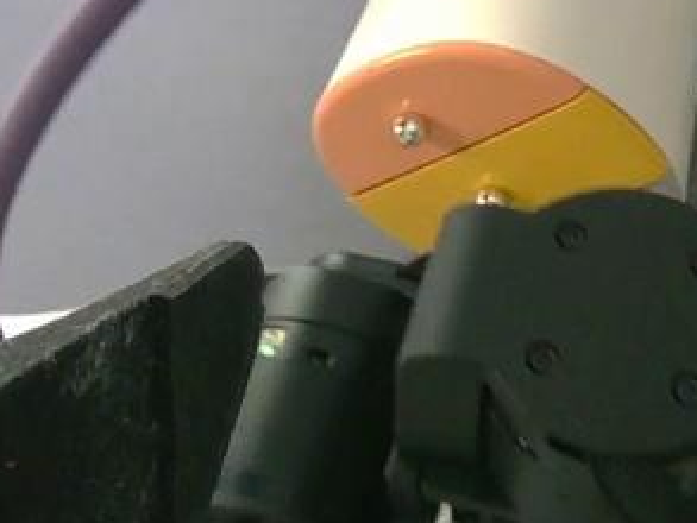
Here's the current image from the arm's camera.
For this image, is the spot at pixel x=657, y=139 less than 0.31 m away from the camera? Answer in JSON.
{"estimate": false}
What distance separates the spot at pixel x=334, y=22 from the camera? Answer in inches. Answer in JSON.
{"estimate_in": 36}
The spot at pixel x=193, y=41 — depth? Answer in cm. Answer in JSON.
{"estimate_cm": 86}
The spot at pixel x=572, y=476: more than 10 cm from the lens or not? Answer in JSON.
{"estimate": true}
